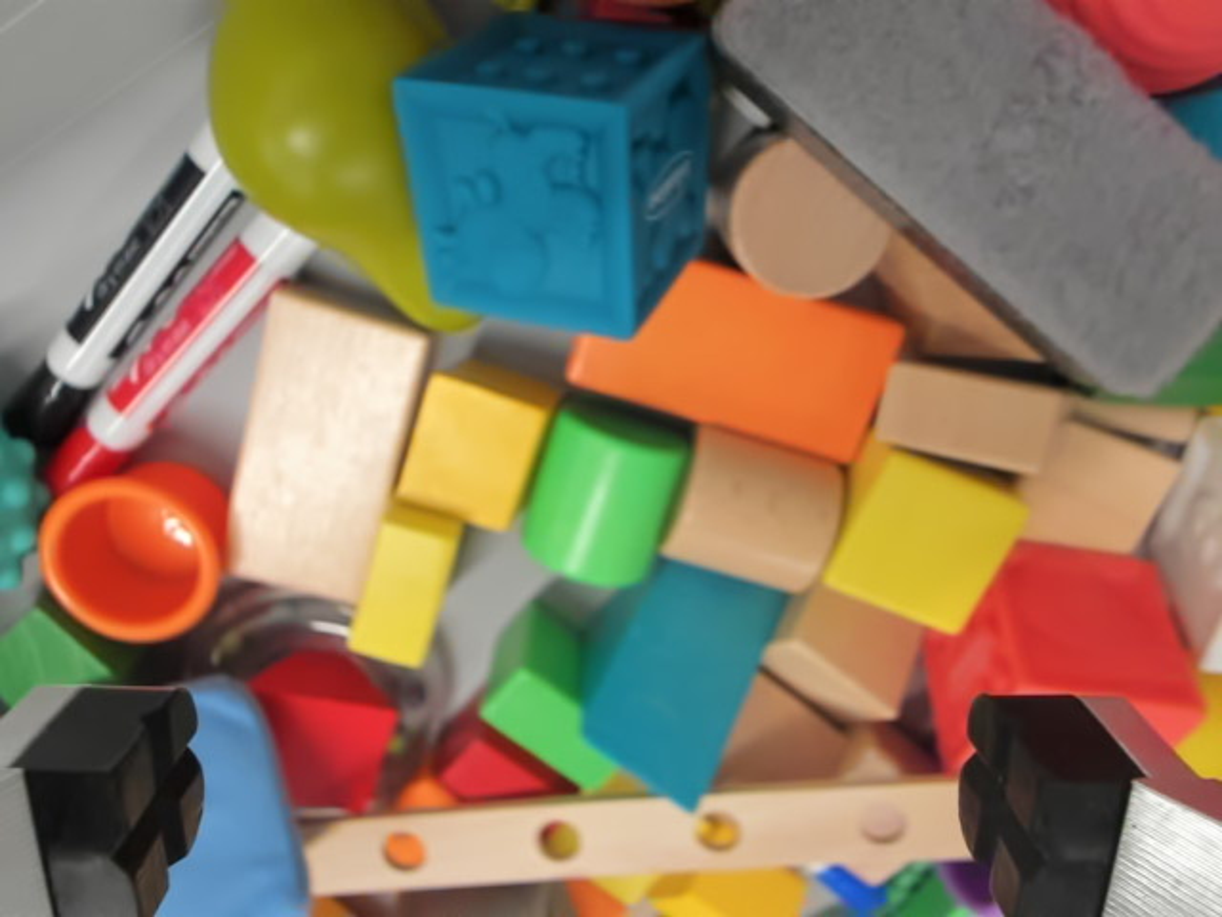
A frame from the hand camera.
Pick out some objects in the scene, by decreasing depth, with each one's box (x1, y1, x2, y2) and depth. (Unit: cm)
yellow wooden block: [592, 873, 663, 906], 33.8 cm
orange wooden block: [716, 674, 848, 787], 32.0 cm
orange plastic cup: [40, 462, 227, 644], 31.4 cm
orange wooden block: [764, 585, 924, 722], 31.3 cm
blue wooden block: [584, 562, 789, 808], 29.7 cm
wooden strip with holes: [304, 776, 968, 896], 29.4 cm
orange wooden block: [1018, 422, 1180, 554], 29.3 cm
yellow wooden block: [348, 504, 462, 667], 28.2 cm
orange wooden block: [567, 262, 903, 462], 27.9 cm
red cube: [924, 543, 1205, 772], 27.9 cm
yellow wooden block: [823, 437, 1027, 632], 27.8 cm
orange wooden block: [661, 426, 844, 592], 27.8 cm
red marker: [46, 214, 315, 495], 27.8 cm
orange wooden block: [876, 235, 1043, 361], 27.5 cm
yellow wooden block: [397, 361, 559, 531], 27.4 cm
green plastic pear: [210, 0, 477, 331], 21.9 cm
gray felt eraser: [714, 0, 1222, 395], 21.2 cm
blue textured cube: [393, 15, 710, 338], 20.7 cm

